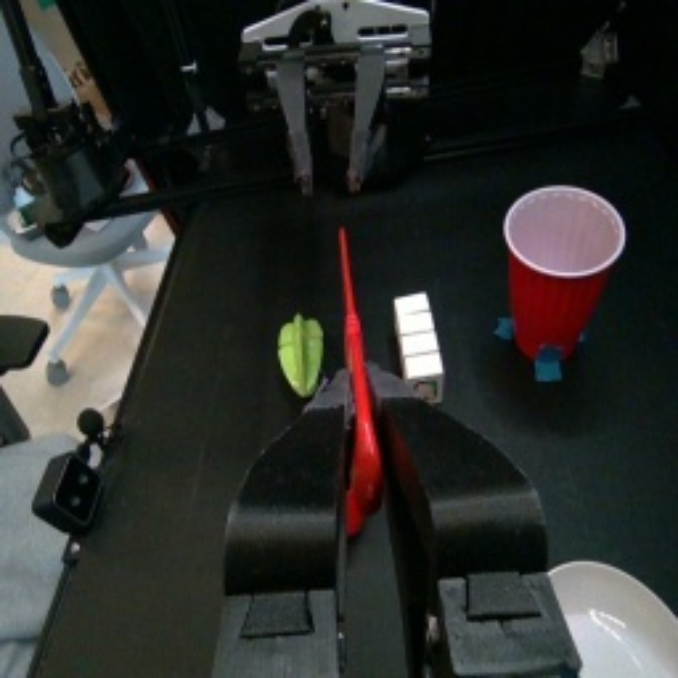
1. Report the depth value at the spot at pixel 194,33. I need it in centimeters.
Roughly 75.2 centimeters
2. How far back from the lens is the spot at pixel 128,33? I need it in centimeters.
Roughly 76.0 centimeters
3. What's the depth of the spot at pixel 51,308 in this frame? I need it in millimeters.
Roughly 1886 millimeters
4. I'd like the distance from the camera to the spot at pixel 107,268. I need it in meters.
Roughly 1.653 meters
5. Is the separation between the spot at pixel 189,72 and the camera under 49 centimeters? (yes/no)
No
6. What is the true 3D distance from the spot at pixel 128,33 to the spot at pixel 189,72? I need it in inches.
Roughly 4.7 inches
